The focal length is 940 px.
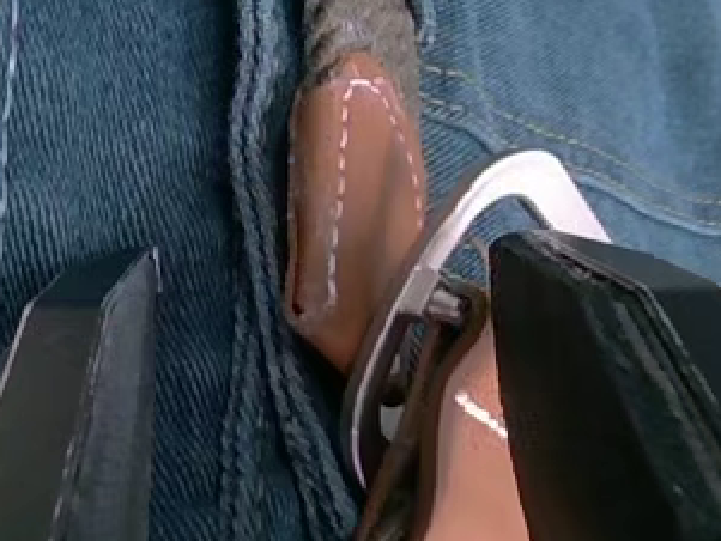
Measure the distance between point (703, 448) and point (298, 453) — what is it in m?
0.048

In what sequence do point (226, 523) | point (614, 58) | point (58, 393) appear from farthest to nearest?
point (614, 58)
point (226, 523)
point (58, 393)

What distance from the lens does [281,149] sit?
109 mm

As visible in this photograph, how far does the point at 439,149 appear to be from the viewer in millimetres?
145

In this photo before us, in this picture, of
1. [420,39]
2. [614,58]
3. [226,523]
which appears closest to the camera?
[226,523]

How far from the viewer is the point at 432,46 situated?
5.85 inches

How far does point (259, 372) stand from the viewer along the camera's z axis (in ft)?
0.341

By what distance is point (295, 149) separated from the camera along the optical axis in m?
0.107

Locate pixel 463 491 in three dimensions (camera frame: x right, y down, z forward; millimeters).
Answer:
(11, 24, 103)

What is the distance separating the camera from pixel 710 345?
0.072 meters

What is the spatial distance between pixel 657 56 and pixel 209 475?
0.174m

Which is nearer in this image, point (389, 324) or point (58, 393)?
point (58, 393)

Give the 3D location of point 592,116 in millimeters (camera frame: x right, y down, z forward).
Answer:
(45, -30, 195)

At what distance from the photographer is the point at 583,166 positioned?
0.188 metres

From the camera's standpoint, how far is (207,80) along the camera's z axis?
0.109 m

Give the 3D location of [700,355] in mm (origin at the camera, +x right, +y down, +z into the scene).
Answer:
(24, 6, 72)

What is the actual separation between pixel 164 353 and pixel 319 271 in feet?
0.062

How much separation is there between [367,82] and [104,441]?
55 millimetres

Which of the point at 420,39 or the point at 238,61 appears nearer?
the point at 238,61

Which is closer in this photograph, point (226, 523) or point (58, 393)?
point (58, 393)

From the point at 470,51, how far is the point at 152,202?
7.6cm

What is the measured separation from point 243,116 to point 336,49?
0.014 metres

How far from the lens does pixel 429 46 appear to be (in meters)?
0.147
